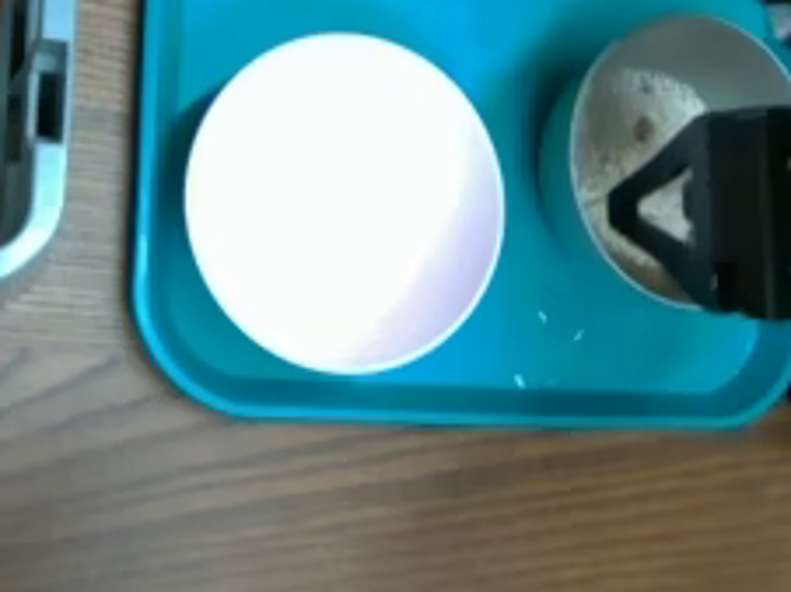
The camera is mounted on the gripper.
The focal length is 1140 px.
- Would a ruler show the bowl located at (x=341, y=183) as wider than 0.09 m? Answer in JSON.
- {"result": true}
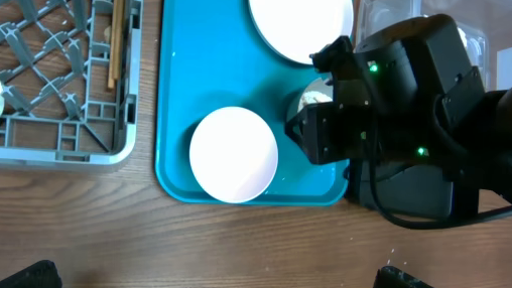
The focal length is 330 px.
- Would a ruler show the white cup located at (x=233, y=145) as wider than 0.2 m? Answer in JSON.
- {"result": false}
